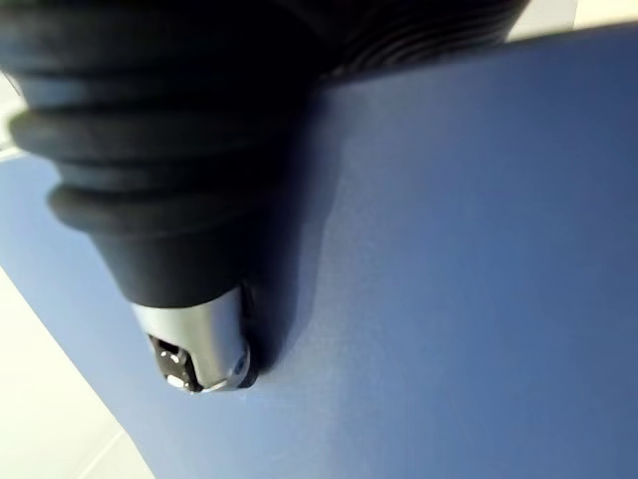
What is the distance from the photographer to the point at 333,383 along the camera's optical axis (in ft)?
0.358

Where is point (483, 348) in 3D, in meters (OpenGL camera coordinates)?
(0.048, -0.027, -0.082)

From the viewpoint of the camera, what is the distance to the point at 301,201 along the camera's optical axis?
0.275 ft

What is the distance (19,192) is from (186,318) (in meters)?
0.141

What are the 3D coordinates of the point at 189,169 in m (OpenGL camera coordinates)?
(-0.028, 0.019, -0.070)

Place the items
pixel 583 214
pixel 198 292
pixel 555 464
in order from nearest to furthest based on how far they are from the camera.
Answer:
pixel 583 214 < pixel 198 292 < pixel 555 464

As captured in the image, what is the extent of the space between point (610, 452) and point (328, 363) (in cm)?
8.3

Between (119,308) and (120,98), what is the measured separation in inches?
4.58

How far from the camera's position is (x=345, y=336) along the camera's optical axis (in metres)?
0.098

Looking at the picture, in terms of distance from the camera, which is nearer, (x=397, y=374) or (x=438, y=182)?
(x=438, y=182)

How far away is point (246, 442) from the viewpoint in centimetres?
15.3

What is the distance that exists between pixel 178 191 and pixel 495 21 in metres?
0.089

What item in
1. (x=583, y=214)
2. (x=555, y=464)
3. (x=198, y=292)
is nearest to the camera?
(x=583, y=214)

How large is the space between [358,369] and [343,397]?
1.6cm

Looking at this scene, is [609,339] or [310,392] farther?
[310,392]

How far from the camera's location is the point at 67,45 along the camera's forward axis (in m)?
0.056

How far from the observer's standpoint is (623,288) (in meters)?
0.062

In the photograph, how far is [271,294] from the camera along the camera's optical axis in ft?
0.334

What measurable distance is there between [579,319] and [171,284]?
0.337 ft

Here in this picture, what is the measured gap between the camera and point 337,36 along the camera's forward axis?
2.64 inches

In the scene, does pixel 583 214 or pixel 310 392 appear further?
pixel 310 392

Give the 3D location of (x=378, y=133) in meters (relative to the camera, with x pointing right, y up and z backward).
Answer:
(0.016, 0.028, -0.071)

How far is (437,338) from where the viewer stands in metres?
0.087
